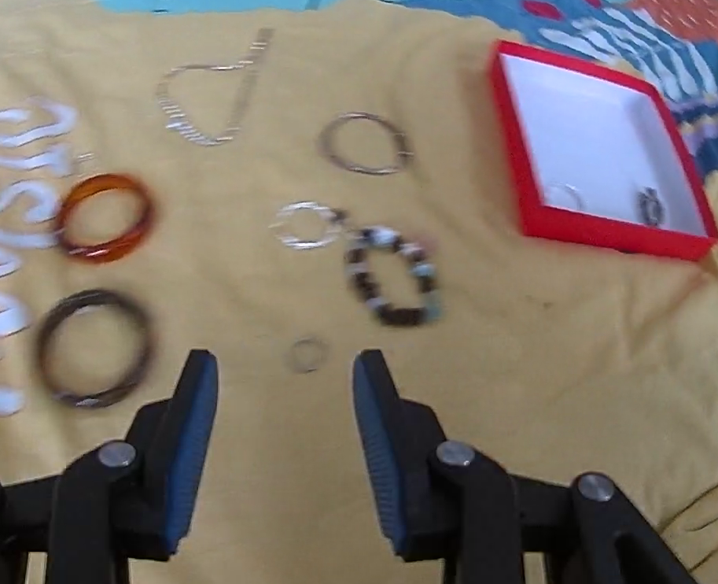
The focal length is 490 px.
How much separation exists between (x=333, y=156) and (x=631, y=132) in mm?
330

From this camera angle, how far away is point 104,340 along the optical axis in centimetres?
25.9

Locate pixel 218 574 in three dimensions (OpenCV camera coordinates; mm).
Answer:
(-65, 146, 208)

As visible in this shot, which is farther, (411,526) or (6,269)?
(6,269)

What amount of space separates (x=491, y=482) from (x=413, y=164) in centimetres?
32.1

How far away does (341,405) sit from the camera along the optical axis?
0.27m

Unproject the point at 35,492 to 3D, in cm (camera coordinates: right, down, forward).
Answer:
(-5.3, 3.7, 6.4)

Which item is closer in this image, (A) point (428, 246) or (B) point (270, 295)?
(B) point (270, 295)

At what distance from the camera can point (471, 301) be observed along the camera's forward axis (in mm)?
315

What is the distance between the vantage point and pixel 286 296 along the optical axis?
296 mm

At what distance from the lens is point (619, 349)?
1.026ft

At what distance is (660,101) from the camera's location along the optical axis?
0.42m

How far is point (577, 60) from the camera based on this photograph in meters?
0.42

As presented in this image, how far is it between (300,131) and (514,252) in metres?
0.19

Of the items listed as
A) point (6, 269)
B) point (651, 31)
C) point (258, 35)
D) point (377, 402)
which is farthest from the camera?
point (651, 31)

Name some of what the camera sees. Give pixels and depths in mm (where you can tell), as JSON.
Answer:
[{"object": "amber bangle", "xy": [107, 219]}, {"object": "dark bead bracelet", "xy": [394, 289]}, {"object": "clear bead bracelet", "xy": [309, 225]}, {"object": "red box", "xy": [509, 131], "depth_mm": 374}, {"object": "small ring", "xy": [309, 355]}, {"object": "bedspread", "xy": [219, 456]}]

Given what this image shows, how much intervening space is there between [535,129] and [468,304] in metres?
0.20

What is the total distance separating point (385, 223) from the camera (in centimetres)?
33.6
